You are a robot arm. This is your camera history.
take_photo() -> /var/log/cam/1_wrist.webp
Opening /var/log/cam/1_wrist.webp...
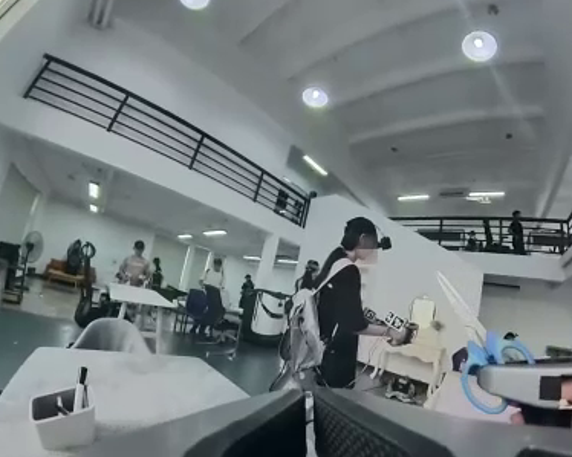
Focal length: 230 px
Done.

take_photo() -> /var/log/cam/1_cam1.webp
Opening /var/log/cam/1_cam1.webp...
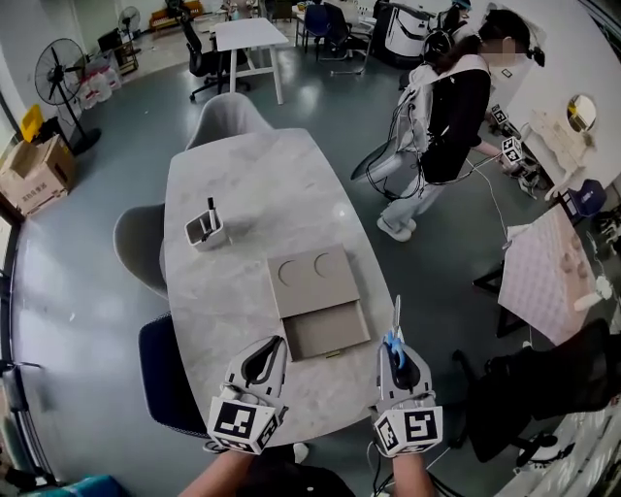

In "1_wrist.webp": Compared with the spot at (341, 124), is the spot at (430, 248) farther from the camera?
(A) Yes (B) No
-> (B)
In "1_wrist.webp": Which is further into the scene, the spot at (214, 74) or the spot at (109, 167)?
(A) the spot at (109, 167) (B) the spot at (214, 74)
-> (B)
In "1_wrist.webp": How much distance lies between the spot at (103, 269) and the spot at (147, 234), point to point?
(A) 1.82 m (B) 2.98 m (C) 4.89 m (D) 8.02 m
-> (A)
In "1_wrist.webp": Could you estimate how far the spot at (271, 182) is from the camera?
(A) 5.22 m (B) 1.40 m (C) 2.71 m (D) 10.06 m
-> (A)
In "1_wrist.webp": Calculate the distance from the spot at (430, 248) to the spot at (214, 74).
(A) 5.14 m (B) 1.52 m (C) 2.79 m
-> (A)
